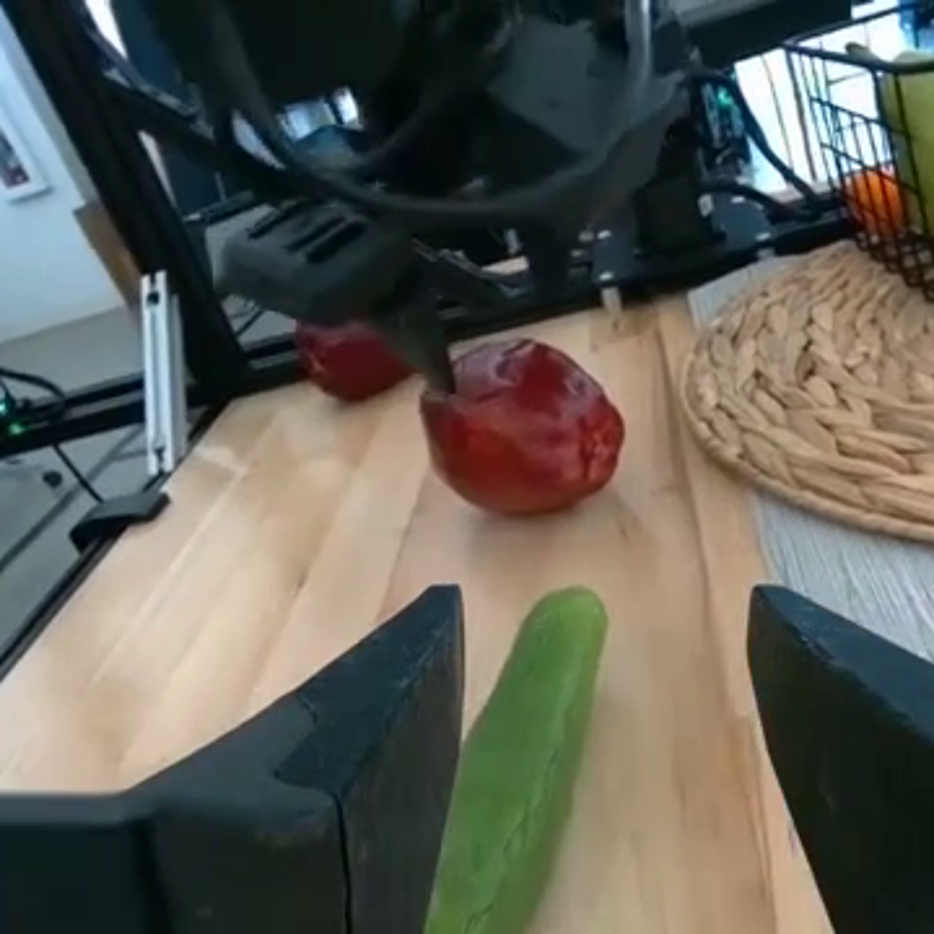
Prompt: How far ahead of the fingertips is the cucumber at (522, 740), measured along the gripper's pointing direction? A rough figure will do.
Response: 10 centimeters

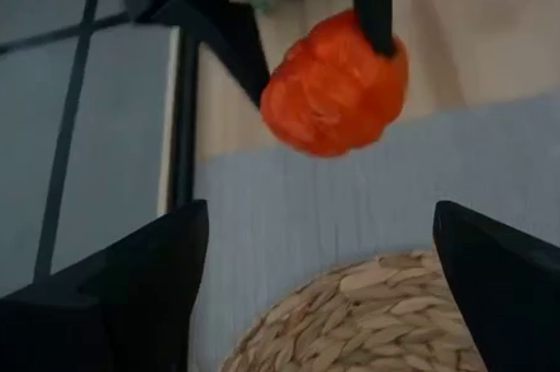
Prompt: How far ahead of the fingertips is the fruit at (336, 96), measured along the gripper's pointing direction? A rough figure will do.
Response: 8 centimeters

